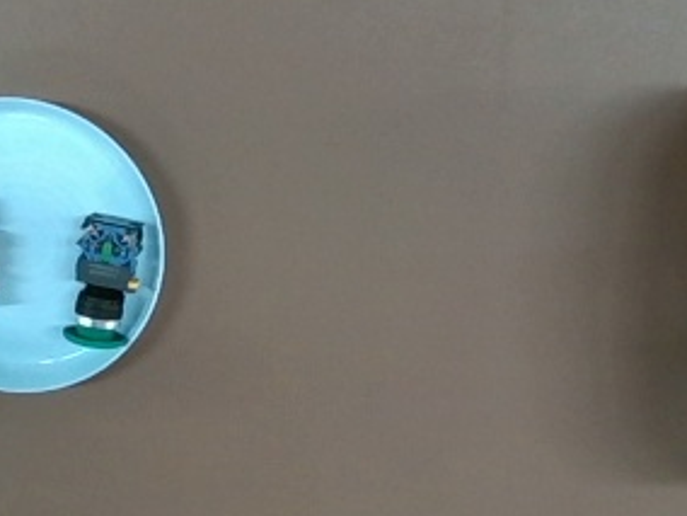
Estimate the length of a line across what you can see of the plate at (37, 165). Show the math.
Actual span ≈ 18.5 cm
Edge pixels: (14, 98), (14, 391)
Span in the image = 391 - 98 = 293 px
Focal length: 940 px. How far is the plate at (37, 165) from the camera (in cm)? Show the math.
Distance from the camera = focal length * actual span / span in the image = 940 * 18.5 / 293 = 59.4 cm
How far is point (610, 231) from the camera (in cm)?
58.3
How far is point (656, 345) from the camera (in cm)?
59.6
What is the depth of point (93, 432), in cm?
61.7
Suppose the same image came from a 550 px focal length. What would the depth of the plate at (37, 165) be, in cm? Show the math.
Distance from the camera = focal length * actual span / span in the image = 550 * 18.5 / 293 = 34.7 cm
